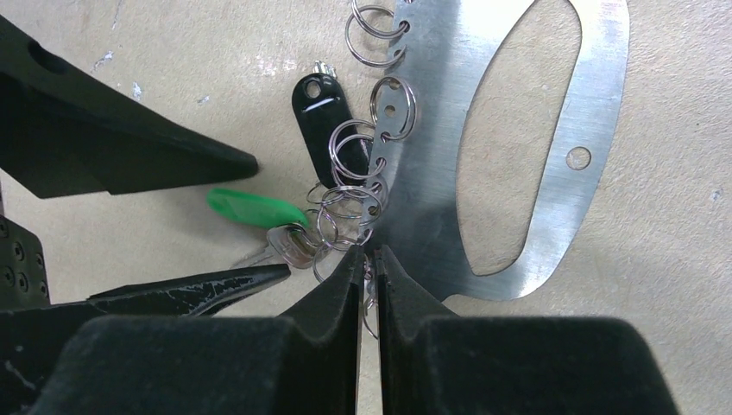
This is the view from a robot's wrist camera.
(1) Please tell me the depth of point (438,35) as seen from the camera. Use centimetres. Round it. Return JSON.
Solution: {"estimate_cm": 14}
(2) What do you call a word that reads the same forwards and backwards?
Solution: A palindrome
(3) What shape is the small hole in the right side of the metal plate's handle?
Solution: The hole is round.
(4) I'd like the distance from the camera to point (129,364). Use centimetres. Round it. Return JSON.
Solution: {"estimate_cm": 3}
(5) quick q: point (152,215) farther from cam than point (498,70)? Return JSON.
Solution: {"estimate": true}
(6) How far away does the black tag seen at (321,120) sit from the point where this was shot? Use centimetres. Round it. Return JSON.
Solution: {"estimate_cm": 15}
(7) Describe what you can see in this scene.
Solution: A flat metal plate with a large handle-like opening lies on a pale, scuffed surface. Thin metal rings are threaded along its edge, with a black tag and a green item among them. Black gripper parts reach in from the left and the bottom.
